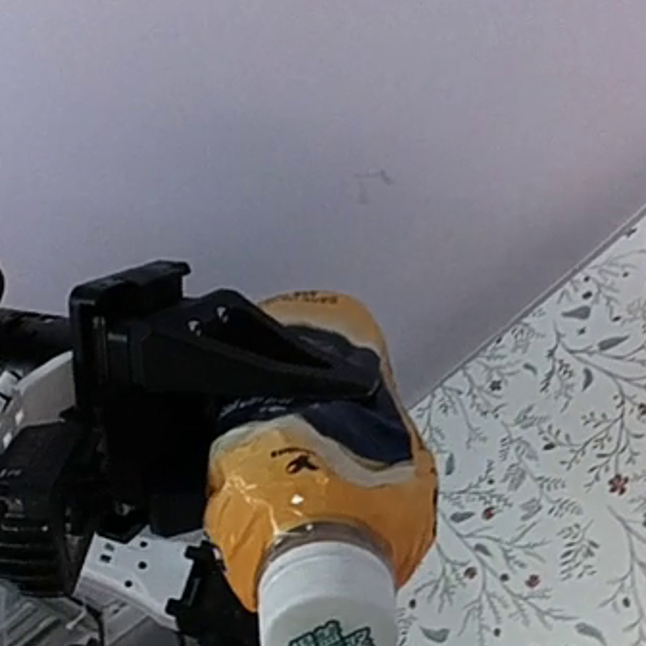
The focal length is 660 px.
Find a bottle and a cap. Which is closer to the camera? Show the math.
Bottle: pixel (316, 470), depth ≈ 15.2 cm
Cap: pixel (327, 612), depth ≈ 12.4 cm
Depths: 12.4 < 15.2
Closer to the camera: cap
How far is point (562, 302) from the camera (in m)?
0.671
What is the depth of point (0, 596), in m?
0.882
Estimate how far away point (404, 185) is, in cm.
63.5
